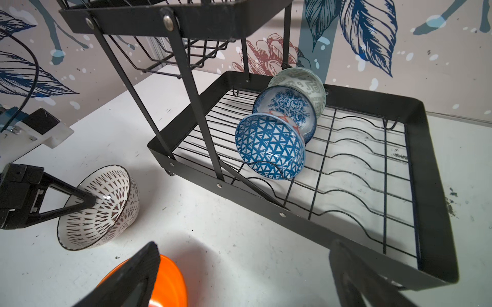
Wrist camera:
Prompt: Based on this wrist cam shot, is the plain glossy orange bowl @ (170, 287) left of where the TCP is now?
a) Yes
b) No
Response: a

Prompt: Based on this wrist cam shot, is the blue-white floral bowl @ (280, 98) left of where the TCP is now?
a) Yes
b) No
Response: b

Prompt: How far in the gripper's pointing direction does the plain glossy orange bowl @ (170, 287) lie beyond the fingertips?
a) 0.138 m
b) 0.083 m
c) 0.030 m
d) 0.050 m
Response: d

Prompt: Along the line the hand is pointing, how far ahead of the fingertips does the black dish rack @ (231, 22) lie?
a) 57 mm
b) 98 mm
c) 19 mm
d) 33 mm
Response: a

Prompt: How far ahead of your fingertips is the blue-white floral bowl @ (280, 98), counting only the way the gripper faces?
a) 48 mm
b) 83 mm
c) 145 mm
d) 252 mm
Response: d

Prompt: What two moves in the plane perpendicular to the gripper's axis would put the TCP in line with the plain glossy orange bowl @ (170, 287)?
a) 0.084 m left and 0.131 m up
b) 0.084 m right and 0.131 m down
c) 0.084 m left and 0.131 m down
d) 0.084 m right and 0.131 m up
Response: c

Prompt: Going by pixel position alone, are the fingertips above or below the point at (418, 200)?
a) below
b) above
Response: a

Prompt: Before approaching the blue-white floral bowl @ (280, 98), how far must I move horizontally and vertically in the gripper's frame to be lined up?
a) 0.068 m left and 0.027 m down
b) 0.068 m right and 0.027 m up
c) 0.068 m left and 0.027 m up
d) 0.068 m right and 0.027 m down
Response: b

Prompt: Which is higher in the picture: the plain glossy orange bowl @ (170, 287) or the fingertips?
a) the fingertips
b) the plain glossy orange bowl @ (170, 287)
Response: a

